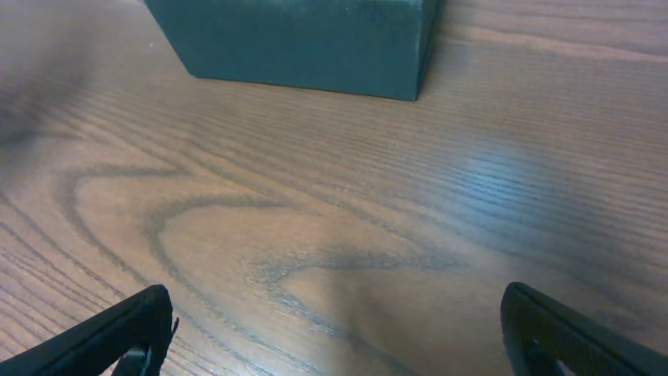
In the plane perpendicular to the gripper's axis, the tool must move to align with the box at 303,44 by 2 centimeters left and 6 centimeters up.
Along the tool axis, the box at 303,44 sits beyond the tool tip by 19 centimeters.
